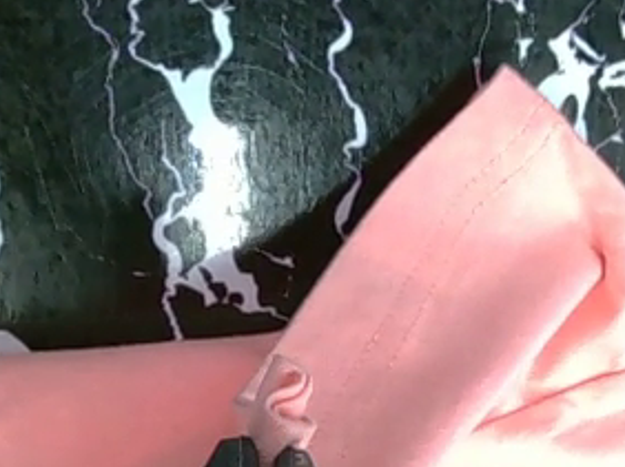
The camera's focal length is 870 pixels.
depth of pixel (56,299)
Measure in centimeters. Just the number. 21.0
If I drew a straight line from pixel (227,76) to pixel (302,21), how long would it be? Measure in centimeters. Just the number. 2.2
Estimate the true distance between pixel (603,29) and pixel (5,392). Measure in centimeters. Just the number. 17.6
What is the distance between the camera and pixel (435,169)? Measure in centimeters. Just the number. 21.9
Is pixel (526,63) further away from the camera than pixel (5,392)? Return a boolean. true
depth of pixel (603,29)
Measure in centimeters. Just the number. 23.5
How much distance separates the camera from pixel (302,21)? Measure in centimeters. Just the number. 21.2
